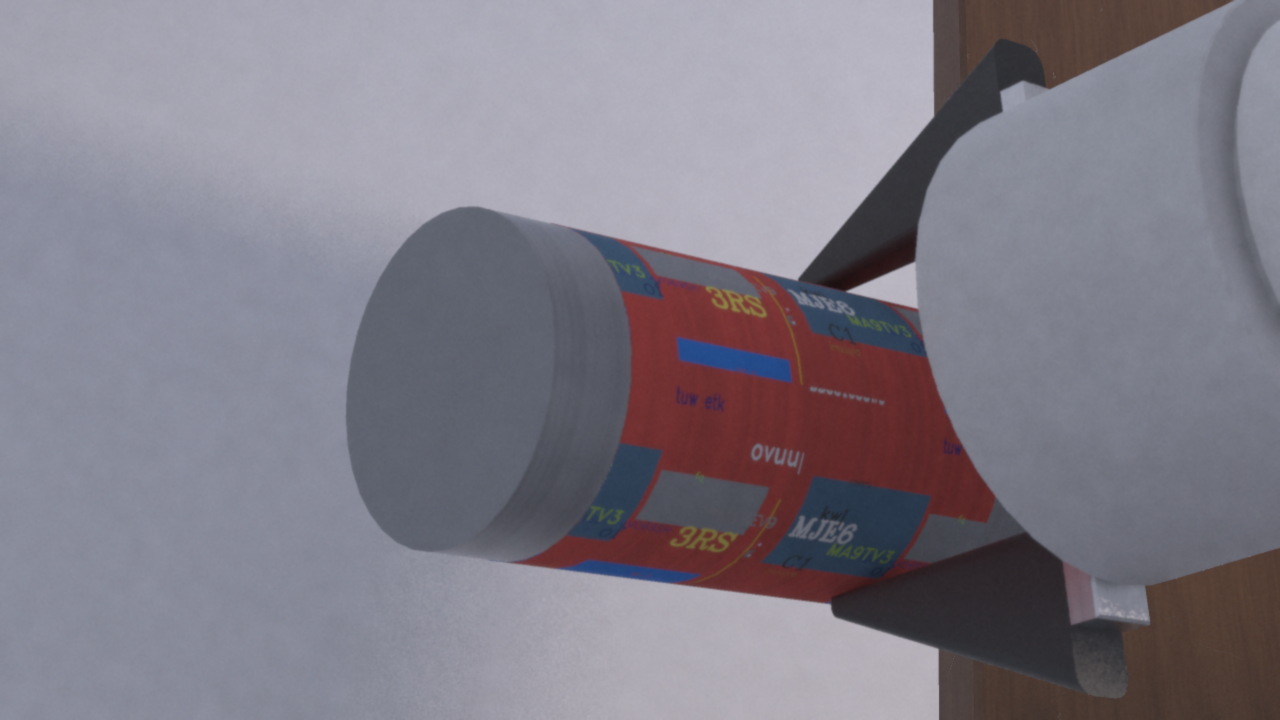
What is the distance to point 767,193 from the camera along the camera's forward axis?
78.39 inches

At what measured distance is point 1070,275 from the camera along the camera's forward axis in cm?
38.1

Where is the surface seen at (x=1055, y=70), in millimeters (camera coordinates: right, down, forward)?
(154, -108, 993)

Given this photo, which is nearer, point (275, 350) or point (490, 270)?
point (490, 270)

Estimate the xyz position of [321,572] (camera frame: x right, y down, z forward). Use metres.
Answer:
(-0.188, 0.125, 1.575)

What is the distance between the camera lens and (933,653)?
168.5cm

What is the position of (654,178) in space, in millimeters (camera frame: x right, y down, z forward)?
(11, -133, 1961)

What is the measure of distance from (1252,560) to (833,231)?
117.5 cm

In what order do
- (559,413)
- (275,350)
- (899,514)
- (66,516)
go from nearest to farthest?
(559,413)
(899,514)
(66,516)
(275,350)

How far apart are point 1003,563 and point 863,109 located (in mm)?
1706

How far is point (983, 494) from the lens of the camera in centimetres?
45.8

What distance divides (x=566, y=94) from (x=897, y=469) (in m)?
1.58

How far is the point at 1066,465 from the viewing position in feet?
1.28

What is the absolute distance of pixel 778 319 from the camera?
17.09 inches

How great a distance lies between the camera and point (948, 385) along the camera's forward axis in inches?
15.68

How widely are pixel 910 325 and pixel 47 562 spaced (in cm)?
113.0

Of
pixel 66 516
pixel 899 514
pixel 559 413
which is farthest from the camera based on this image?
pixel 66 516

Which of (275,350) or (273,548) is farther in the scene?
(275,350)

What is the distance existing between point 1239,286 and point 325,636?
1.22 metres

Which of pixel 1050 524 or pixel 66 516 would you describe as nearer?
pixel 1050 524

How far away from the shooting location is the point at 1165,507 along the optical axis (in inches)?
15.30

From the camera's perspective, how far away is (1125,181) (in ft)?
1.23

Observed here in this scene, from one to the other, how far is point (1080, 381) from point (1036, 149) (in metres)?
0.04
